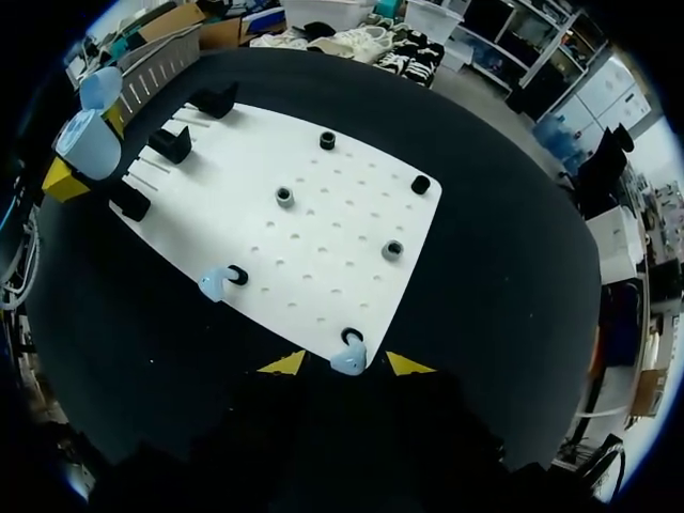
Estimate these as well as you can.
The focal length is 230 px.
Relative to the camera, the earbud at pixel (350, 356) sits at a depth of 0.104 metres.
Straight-line distance, point (450, 271) to the earbud at pixel (350, 356): 0.106 metres.
In camera coordinates, point (266, 333) has a depth of 0.138 metres.
Along the camera's viewing axis, point (430, 204) is 0.162 metres out.
Point (470, 167) is at a depth of 0.191 metres.
